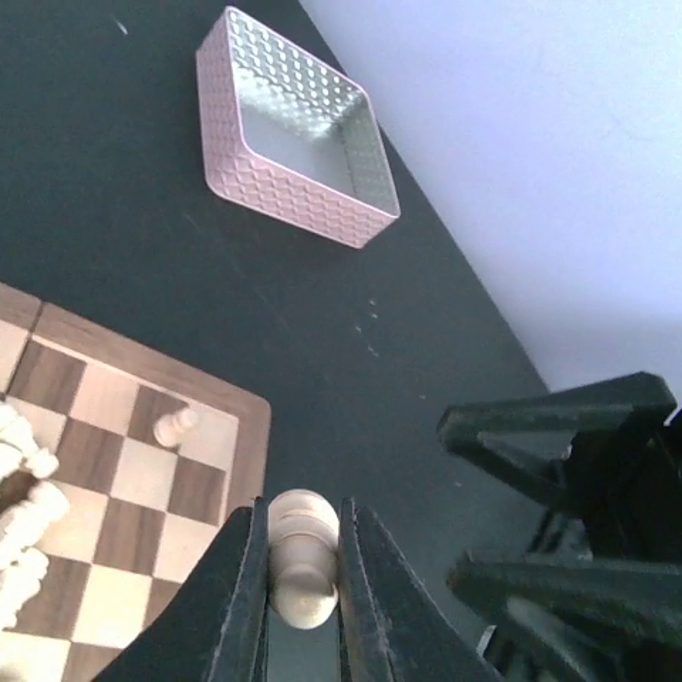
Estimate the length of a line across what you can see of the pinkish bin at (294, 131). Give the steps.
Actual size ≈ 20.5 cm
Edge pixels: (198, 83), (399, 209)
Size in the image = sqrt((399 - 198)^2 + (209 - 83)^2) = 237 px
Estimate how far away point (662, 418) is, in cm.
19.3
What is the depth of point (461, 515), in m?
0.459
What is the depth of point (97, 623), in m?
0.235
